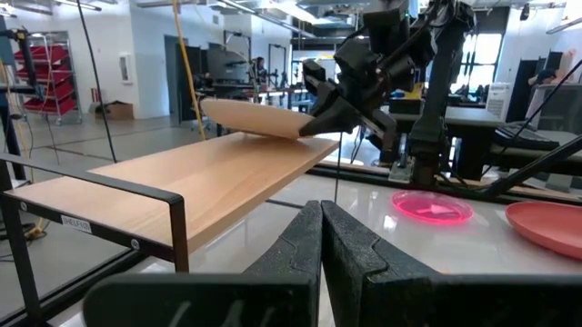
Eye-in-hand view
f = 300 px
Q: vertically in the picture, does the small white sticker go down or up to reach the orange plate near (x=267, y=121)?
A: up
Q: Which is true of the small white sticker compared with the orange plate near (x=267, y=121): it is farther from the camera, or it is closer to the camera?
A: closer
Q: Horizontally in the photo, is the path from the small white sticker to the orange plate near (x=267, y=121) to the right or to the left?
A: right
